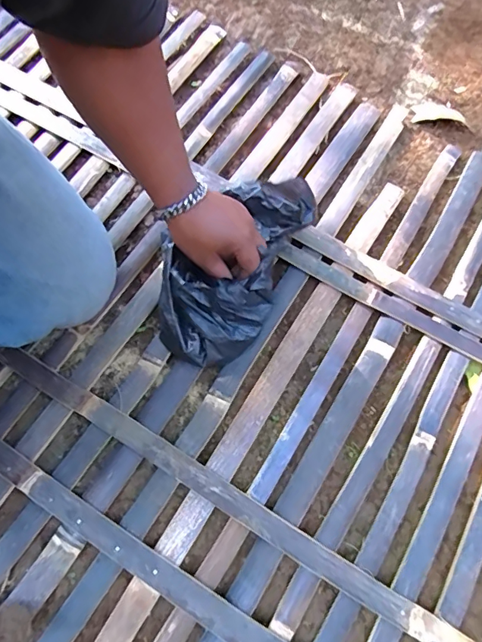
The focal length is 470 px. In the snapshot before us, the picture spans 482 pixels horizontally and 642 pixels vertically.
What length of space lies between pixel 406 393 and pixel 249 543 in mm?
252

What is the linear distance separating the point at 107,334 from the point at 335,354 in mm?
293

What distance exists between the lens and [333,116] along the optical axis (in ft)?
2.34

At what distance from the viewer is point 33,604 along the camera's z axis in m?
0.48

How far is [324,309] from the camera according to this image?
59.7 cm

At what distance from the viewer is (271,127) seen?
709 millimetres

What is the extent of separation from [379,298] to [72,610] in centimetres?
50.2

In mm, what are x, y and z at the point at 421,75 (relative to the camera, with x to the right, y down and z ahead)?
(298, -407, 771)

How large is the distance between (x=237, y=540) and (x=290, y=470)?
0.10 meters

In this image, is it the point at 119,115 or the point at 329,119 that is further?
the point at 329,119

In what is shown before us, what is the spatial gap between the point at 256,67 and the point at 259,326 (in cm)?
47.3

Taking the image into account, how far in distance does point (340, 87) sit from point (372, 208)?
0.751ft

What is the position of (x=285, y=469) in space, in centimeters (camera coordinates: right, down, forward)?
(5.3, 17.5, 54.8)

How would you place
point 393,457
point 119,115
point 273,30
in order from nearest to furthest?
point 119,115 → point 393,457 → point 273,30

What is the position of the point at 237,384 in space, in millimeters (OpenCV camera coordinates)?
(-5, 78, 569)

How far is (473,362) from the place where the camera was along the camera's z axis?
1.903 ft

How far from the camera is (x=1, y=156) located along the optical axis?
43.5 centimetres

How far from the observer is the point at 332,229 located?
0.65 metres

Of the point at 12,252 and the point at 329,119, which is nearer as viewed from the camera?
the point at 12,252

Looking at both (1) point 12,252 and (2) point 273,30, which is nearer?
(1) point 12,252

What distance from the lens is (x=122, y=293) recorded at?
62.8cm

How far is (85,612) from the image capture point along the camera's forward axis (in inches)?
19.57

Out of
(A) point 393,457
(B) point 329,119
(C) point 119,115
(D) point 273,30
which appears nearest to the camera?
(C) point 119,115
